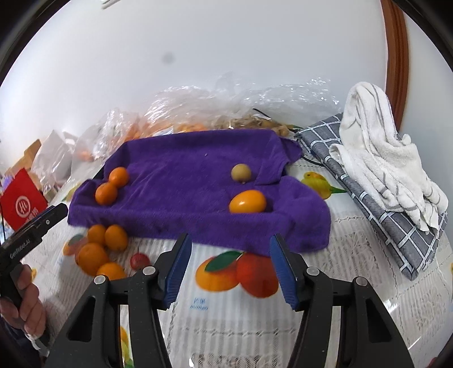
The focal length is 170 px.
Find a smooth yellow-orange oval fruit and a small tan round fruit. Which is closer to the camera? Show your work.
Smooth yellow-orange oval fruit: at (249, 201), depth ≈ 18.9 cm
Small tan round fruit: at (241, 173), depth ≈ 23.9 cm
Depths: 18.9 < 23.9
Closer: smooth yellow-orange oval fruit
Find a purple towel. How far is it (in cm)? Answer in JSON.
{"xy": [181, 187], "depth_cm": 25.4}
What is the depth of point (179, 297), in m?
0.143
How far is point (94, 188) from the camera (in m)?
0.241
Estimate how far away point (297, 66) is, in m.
0.319
